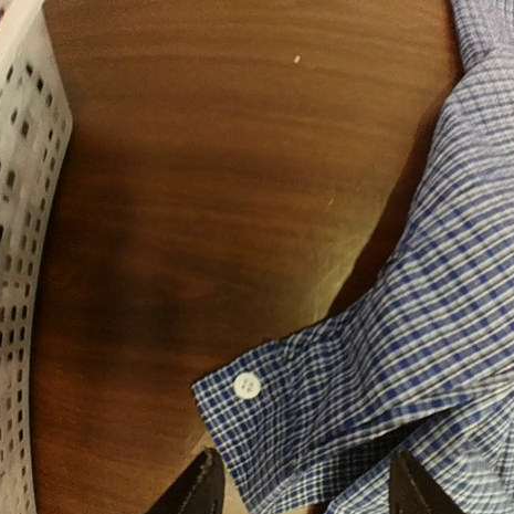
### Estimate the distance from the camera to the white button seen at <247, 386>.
Roughly 16.4 centimeters.

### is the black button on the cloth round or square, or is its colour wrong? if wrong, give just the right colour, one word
White

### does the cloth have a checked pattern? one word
Yes

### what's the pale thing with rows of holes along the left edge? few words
a plastic basket

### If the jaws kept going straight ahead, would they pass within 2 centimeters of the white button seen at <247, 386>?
No.

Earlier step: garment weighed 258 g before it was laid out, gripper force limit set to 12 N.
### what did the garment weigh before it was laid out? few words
258 g

